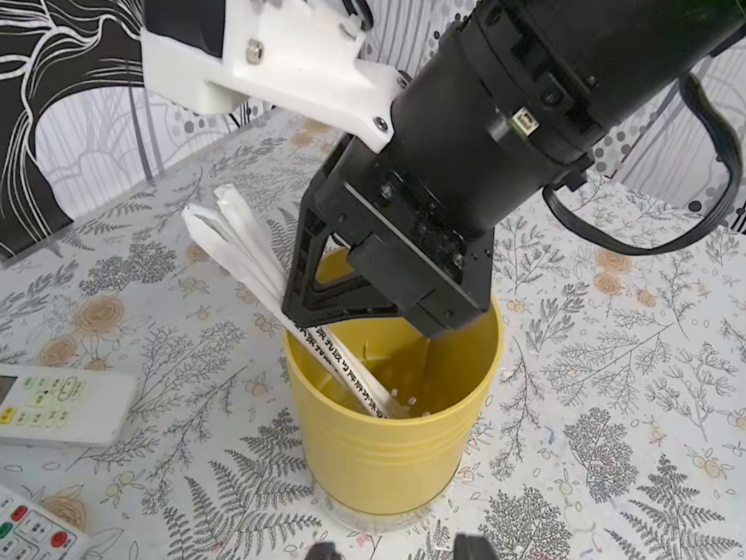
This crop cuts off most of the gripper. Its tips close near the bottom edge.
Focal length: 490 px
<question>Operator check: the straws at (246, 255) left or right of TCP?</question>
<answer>left</answer>
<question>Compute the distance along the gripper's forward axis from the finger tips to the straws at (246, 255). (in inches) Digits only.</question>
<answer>5.3</answer>
